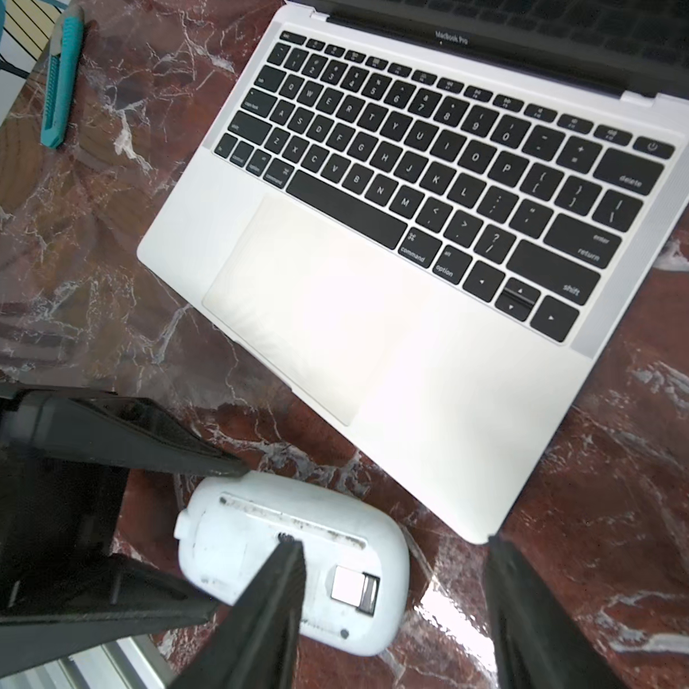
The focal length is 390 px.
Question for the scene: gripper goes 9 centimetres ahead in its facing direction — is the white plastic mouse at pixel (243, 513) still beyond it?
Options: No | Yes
No
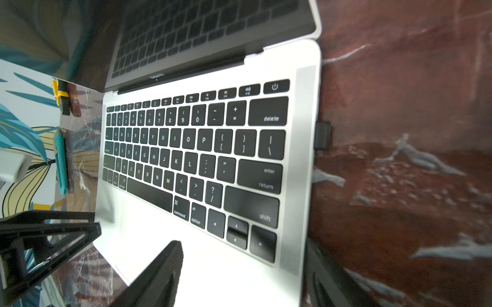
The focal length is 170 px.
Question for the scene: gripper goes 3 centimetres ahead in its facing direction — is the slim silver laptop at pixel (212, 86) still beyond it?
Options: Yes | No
Yes
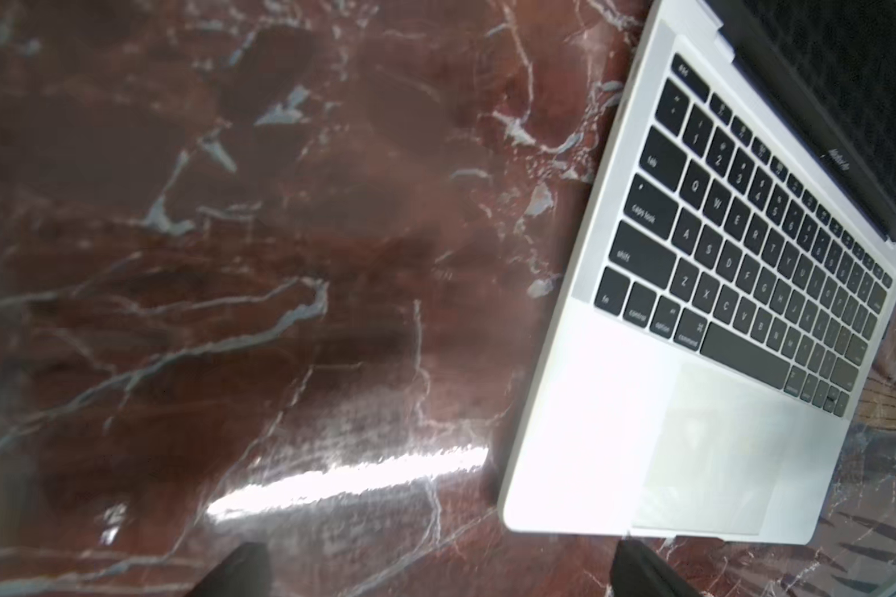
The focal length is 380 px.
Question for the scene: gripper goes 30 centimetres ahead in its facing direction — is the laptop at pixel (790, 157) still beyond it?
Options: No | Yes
No
